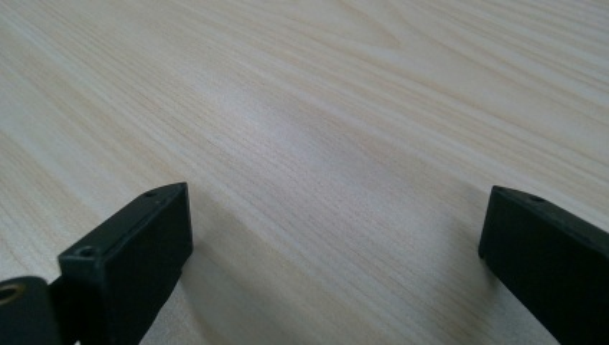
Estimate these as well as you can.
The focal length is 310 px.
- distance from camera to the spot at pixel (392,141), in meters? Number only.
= 0.118
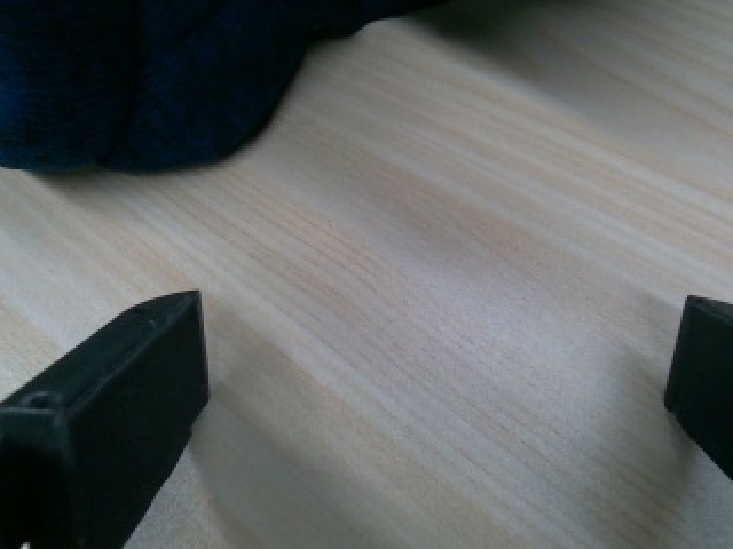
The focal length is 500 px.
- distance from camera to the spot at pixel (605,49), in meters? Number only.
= 0.142
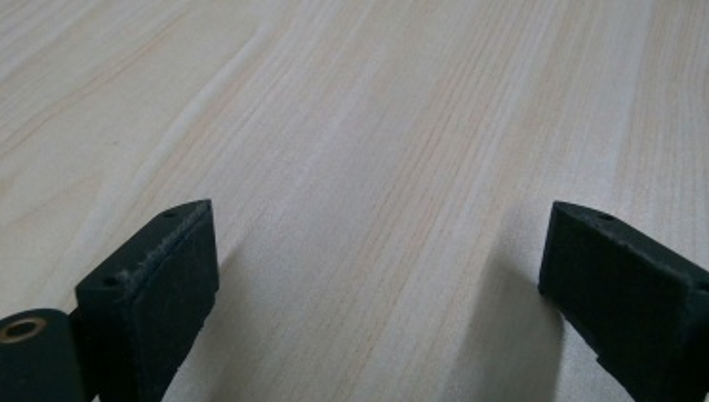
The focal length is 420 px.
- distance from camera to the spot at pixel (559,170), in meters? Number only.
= 0.121
